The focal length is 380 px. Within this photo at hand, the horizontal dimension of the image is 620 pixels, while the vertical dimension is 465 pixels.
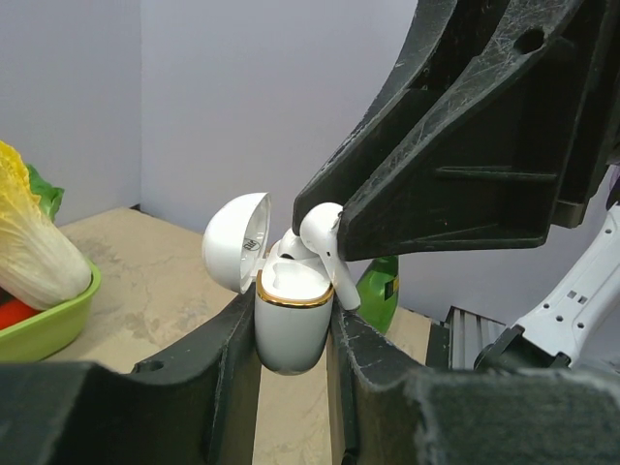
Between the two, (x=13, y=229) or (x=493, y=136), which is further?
(x=13, y=229)

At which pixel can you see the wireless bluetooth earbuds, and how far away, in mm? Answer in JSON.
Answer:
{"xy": [320, 230], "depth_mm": 104}

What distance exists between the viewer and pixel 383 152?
125mm

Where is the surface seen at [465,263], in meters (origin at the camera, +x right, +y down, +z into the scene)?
(0.269, 0.051, 0.677)

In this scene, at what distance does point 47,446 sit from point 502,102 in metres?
0.131

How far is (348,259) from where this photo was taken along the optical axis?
10.3 centimetres

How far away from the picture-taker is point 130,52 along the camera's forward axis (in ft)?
2.427

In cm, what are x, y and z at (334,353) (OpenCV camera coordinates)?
(0.5, 2.9, 9.2)

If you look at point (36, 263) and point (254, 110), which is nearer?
point (36, 263)

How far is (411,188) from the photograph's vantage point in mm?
108

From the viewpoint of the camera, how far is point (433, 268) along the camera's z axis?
0.701 meters

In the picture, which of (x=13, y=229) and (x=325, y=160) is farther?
(x=325, y=160)

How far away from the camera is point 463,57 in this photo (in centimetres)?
13.7

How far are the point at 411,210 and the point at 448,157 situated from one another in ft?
0.064

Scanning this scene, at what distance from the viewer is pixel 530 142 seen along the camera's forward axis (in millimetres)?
125

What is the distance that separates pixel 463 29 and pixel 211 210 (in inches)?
29.57

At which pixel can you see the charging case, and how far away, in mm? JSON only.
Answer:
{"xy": [289, 328], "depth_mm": 101}

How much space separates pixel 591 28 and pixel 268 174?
2.185 feet

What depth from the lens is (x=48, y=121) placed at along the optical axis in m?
0.635
